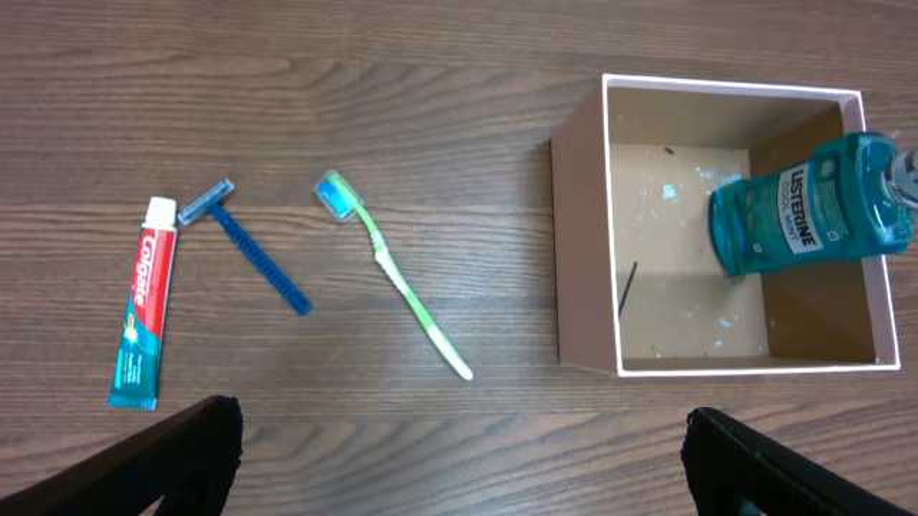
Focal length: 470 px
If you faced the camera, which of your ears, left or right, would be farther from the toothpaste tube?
left
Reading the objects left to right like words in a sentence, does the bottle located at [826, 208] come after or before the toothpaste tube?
after
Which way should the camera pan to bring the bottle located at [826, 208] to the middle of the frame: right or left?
right
